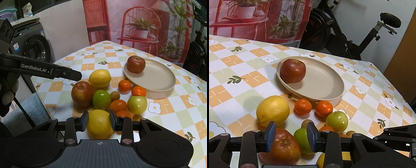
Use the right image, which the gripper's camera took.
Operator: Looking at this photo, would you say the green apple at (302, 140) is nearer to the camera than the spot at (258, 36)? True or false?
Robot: true
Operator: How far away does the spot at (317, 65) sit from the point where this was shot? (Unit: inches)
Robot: Roughly 18.7 inches.
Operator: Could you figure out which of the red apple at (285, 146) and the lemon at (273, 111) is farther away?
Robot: The lemon is further away.
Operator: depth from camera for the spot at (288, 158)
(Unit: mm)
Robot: The spot at (288, 158) sits about 175 millimetres away.
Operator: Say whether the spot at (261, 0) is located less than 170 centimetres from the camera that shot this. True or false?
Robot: true
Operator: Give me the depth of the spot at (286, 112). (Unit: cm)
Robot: 24.7 centimetres.
